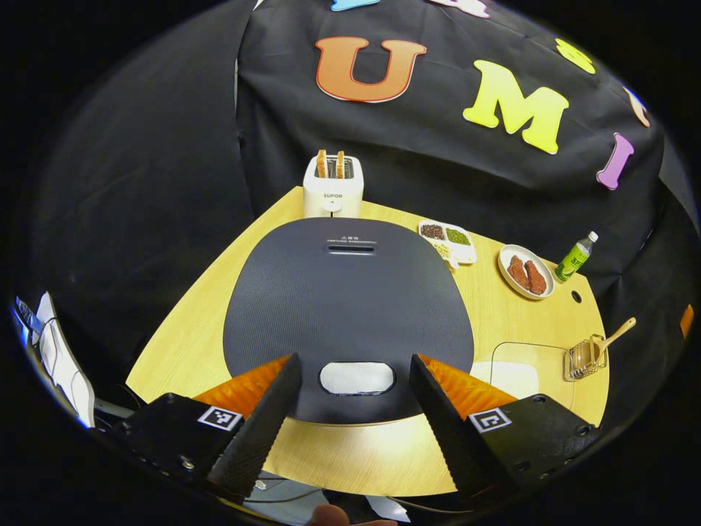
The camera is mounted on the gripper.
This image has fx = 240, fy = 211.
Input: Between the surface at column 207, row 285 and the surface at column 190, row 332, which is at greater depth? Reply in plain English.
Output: The surface at column 207, row 285 is farther.
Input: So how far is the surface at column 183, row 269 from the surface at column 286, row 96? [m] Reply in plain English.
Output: They're about 0.746 m apart.
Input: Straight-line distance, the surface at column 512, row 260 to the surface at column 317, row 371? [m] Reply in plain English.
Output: Estimated: 0.580 m.
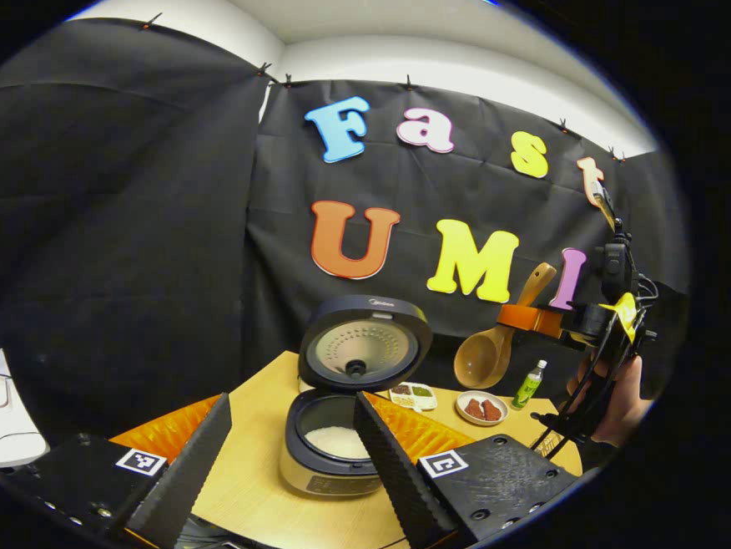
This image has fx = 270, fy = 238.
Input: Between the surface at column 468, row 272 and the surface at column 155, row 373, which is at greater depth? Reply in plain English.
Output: The surface at column 468, row 272 is farther.
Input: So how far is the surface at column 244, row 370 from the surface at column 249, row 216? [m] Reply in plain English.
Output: They're about 0.747 m apart.
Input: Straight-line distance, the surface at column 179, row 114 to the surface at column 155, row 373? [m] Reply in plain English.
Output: Estimated: 0.991 m.
